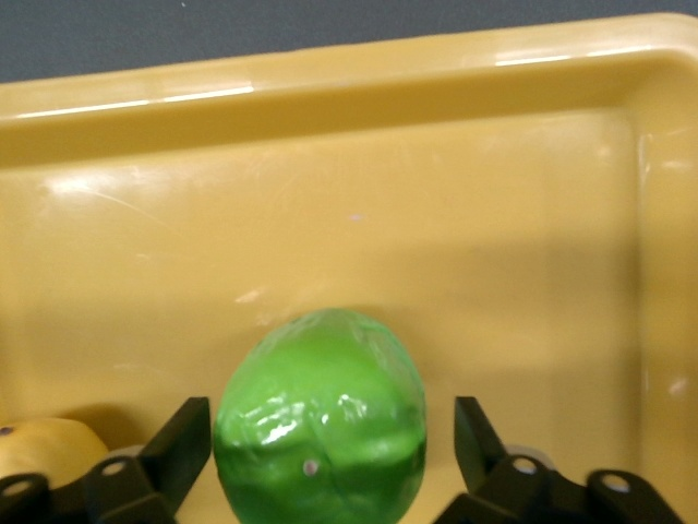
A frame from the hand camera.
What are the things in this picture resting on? A shiny yellow tray
What's nearer the camera in this picture, the tray floor near column 327, row 218 or the spot near column 322, row 405? Tell me briefly. The spot near column 322, row 405, I think.
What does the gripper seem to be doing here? It seems to be lining up to grasp the shiny green object between its jaws.
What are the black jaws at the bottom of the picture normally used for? They are used for gripping and picking up objects.
